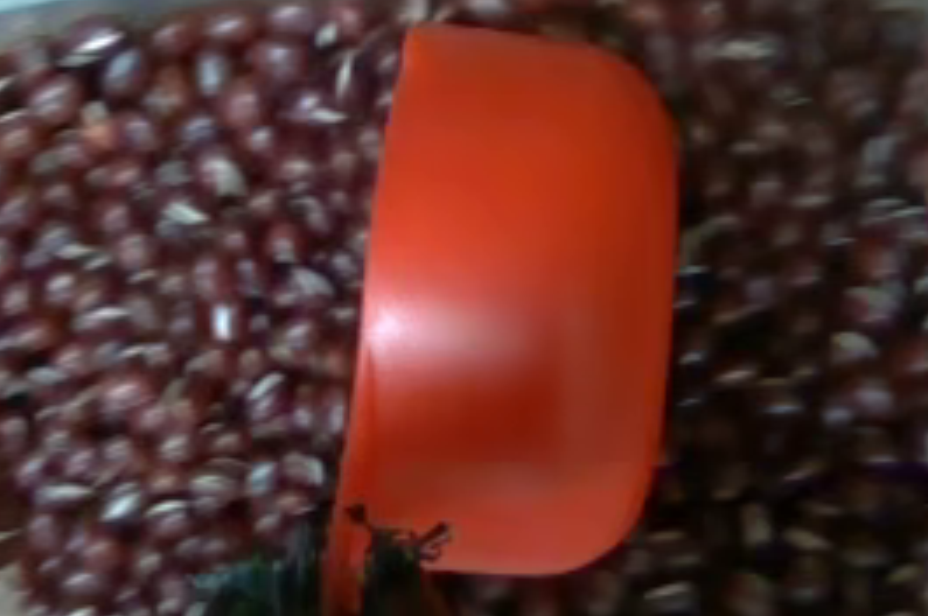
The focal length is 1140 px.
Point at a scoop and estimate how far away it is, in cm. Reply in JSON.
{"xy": [509, 390], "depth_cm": 11.2}
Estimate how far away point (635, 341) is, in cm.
11.9
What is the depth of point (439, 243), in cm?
11.4
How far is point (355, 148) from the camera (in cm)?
14.5
